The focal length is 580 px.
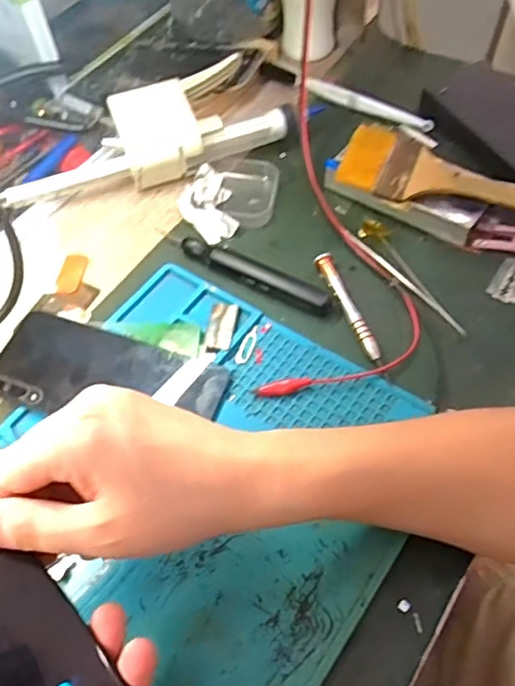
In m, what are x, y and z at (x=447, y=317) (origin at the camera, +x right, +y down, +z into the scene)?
(0.132, -0.017, 0.405)

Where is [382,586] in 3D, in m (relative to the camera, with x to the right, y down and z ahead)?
(0.068, 0.133, 0.306)

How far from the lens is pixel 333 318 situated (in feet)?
1.359

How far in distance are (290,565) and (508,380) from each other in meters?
0.188

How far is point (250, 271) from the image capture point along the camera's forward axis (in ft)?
1.422

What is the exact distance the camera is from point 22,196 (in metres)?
0.473

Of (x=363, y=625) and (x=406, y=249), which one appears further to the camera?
(x=406, y=249)

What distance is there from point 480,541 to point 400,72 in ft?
1.537

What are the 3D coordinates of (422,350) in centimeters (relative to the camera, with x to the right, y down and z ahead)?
(11.2, 0.6, 39.6)

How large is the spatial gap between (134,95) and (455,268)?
28.6 centimetres

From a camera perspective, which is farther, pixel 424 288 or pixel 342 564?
pixel 424 288

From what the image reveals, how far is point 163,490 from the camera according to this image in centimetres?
23.3

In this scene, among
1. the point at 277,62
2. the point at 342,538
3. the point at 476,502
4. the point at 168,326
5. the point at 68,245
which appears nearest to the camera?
the point at 476,502

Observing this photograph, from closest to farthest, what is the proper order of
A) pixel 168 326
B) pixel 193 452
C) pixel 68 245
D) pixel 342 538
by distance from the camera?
pixel 193 452, pixel 342 538, pixel 168 326, pixel 68 245

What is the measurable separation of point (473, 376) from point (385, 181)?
0.166m

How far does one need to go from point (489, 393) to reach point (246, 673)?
0.227 meters

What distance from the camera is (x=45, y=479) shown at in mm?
238

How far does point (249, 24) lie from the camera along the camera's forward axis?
1.905 ft

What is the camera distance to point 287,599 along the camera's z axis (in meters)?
0.305

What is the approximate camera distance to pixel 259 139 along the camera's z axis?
0.507 meters

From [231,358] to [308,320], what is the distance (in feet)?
0.208

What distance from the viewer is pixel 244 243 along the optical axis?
0.462 metres
